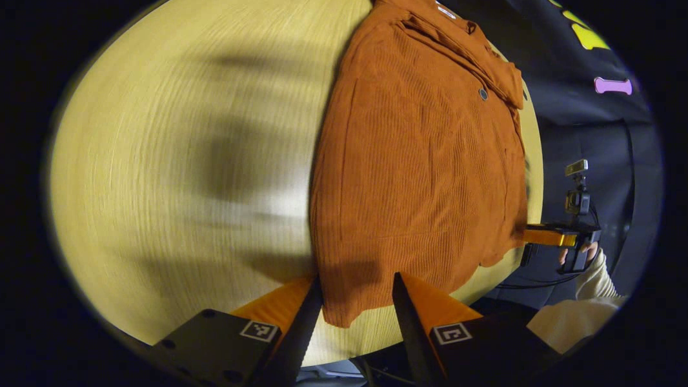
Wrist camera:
Measured from the camera, the farther of pixel (232, 211) and pixel (373, 184) is pixel (373, 184).
The camera sees pixel (505, 85) at a depth of 9.9in.
From the viewpoint of this photo, pixel (436, 210) is 7.4in away.
Pixel (321, 79) sits deeper in the scene than pixel (209, 117), by 1.2in.
The range from the camera to pixel (381, 186) is 6.4in.
From pixel (505, 85) to pixel (436, 210) it is 13.3in.
A string stretched from pixel (232, 211) to pixel (381, 186) would measure 4.4in.
